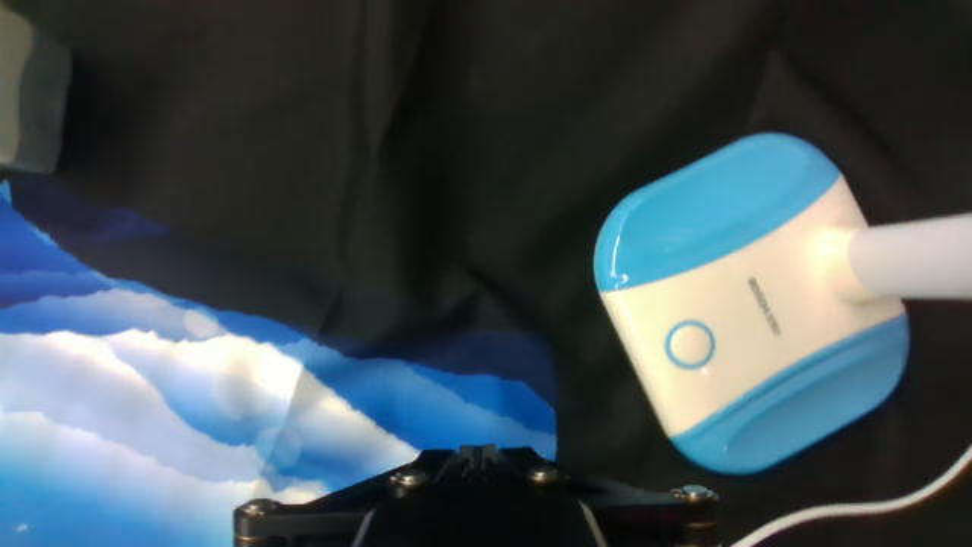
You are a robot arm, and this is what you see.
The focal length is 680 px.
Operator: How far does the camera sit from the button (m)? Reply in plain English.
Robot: It's about 0.375 m away.
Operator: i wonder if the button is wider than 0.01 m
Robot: yes
